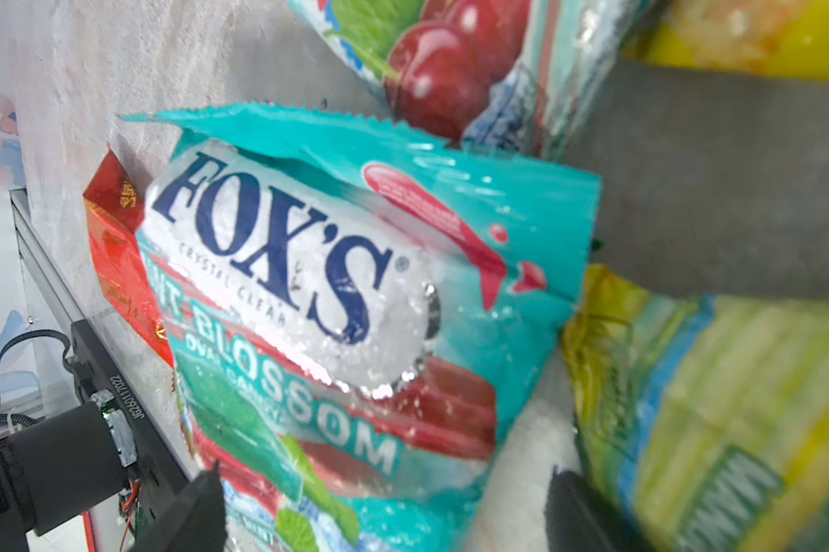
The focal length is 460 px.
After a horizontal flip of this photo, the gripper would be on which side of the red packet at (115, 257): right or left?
left
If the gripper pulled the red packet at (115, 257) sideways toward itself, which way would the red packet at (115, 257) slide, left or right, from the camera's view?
right
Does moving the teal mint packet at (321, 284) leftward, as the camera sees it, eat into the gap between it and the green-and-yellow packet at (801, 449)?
no
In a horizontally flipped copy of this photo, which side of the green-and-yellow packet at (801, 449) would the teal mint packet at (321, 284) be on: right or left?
right
